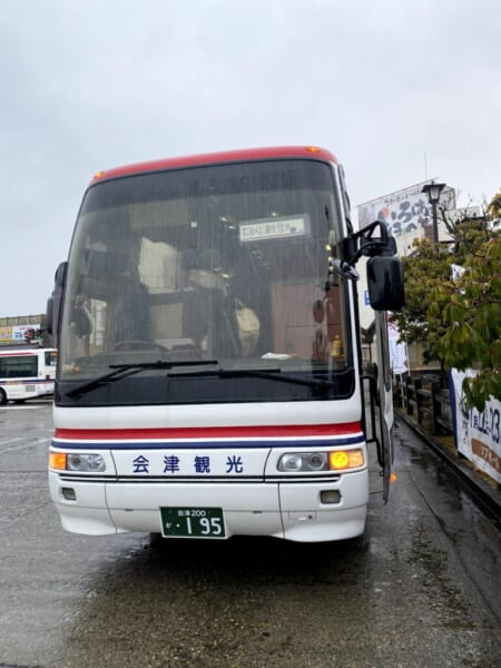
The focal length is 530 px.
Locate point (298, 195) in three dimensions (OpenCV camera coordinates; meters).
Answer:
(0.35, -1.00, 3.80)

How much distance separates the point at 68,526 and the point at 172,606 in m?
0.96

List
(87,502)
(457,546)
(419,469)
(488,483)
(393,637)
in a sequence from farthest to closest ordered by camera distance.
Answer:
1. (419,469)
2. (488,483)
3. (457,546)
4. (87,502)
5. (393,637)

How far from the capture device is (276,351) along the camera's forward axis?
11.5ft

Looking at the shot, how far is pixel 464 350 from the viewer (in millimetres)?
3465

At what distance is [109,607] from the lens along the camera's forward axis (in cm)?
359

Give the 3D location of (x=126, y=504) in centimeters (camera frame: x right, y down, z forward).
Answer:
(-85, 116, 358)

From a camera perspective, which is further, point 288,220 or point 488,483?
point 488,483

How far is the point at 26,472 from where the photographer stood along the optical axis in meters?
8.69

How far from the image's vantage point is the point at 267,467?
338 centimetres

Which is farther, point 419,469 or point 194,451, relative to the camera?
point 419,469

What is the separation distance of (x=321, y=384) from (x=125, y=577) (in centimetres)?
225

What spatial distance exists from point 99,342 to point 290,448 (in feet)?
5.13

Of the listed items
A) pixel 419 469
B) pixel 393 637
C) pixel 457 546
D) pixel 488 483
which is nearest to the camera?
pixel 393 637

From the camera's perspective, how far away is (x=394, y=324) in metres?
16.0

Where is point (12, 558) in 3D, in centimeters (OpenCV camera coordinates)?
(-209, 197, 463)

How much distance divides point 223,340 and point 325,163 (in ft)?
5.03

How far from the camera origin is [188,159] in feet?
13.5

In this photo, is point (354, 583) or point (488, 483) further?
point (488, 483)

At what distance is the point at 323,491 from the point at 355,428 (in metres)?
0.46

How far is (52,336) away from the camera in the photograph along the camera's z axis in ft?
13.9

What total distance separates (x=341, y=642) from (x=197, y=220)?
289 centimetres

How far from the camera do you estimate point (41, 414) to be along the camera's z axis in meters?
20.2
